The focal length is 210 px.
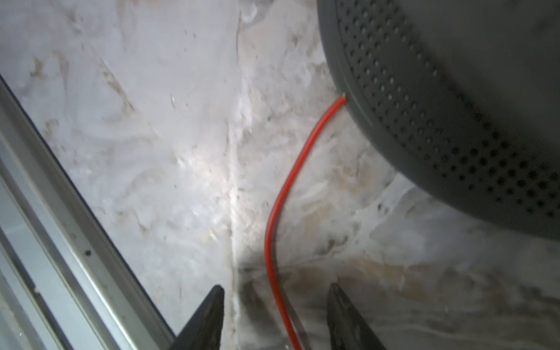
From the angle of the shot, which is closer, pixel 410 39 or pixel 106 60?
pixel 410 39

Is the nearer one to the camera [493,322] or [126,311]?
[493,322]

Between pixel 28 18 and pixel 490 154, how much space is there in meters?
0.258

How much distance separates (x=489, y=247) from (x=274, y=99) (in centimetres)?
10.7

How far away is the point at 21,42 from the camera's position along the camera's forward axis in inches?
5.16

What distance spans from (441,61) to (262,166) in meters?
0.085

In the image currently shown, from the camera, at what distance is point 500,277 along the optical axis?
0.087 m

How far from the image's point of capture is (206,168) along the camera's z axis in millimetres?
110

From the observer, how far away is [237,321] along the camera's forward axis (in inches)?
4.25

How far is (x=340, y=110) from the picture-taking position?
9.7 centimetres

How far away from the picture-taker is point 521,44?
0.273ft

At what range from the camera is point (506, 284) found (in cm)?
8.7

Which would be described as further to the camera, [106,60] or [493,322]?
[106,60]

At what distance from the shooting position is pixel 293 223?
0.102 meters

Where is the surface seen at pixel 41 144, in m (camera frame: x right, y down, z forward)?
(-0.153, -0.019, 0.134)

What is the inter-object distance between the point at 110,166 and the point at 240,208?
8.2 centimetres

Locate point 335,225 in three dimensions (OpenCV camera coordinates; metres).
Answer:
(0.025, 0.022, 0.098)

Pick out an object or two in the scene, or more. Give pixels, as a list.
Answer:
- thin red cable (283, 189)
